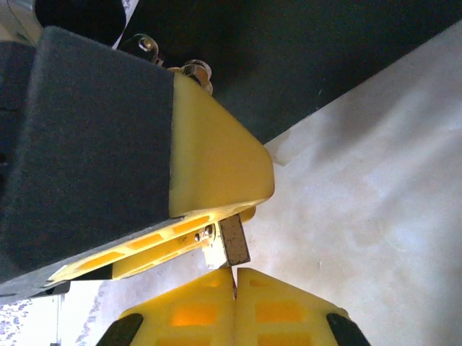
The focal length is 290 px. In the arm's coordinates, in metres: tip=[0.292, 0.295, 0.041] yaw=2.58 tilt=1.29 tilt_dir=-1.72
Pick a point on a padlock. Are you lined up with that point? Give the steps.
Padlock: pixel (232, 241)
Going straight down, the gripper lands at: (233, 283)
Error right in the image: about 0.015 m
Error up in the image: about 0.007 m
Image right, in the arm's axes = (cos(yaw), sin(yaw)) = (cos(2.58), sin(2.58)) = (-0.846, 0.533)
Image up, in the arm's axes = (-sin(yaw), cos(yaw)) = (-0.533, -0.846)
Move = error right * image right + error up * image up = 0.015 * (-0.846, 0.533) + 0.007 * (-0.533, -0.846) = (-0.016, 0.002) m
New position = tip + move = (0.292, 0.295) + (-0.016, 0.002) = (0.276, 0.297) m
Length of the move = sqrt((-0.016)^2 + 0.002^2) = 0.016 m
Lined up (within 0.02 m)? 0.016 < 0.02, so yes
